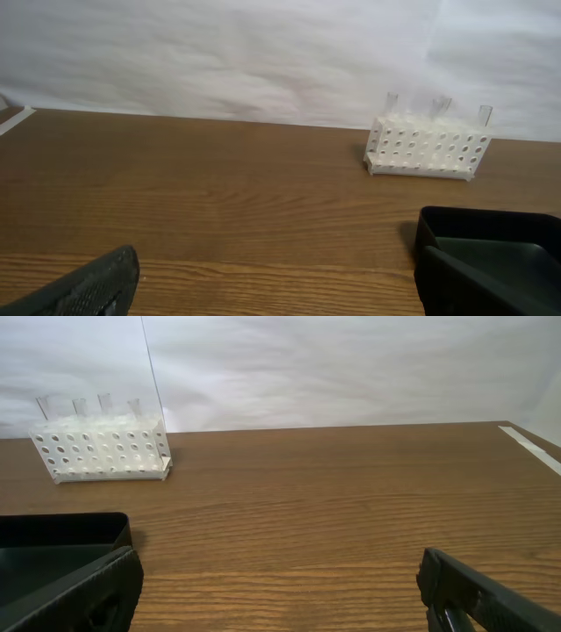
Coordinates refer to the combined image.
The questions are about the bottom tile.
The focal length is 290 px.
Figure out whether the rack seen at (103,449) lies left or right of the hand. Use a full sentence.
From the hand's current position, the rack seen at (103,449) is to the left.
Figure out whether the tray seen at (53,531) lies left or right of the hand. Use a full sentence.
From the hand's current position, the tray seen at (53,531) is to the left.
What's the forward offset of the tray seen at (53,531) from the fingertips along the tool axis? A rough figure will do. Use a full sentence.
Depth-wise, along the approach, the tray seen at (53,531) lies in front of the fingers by 15 centimeters.
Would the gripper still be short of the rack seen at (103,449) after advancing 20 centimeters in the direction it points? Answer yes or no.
yes
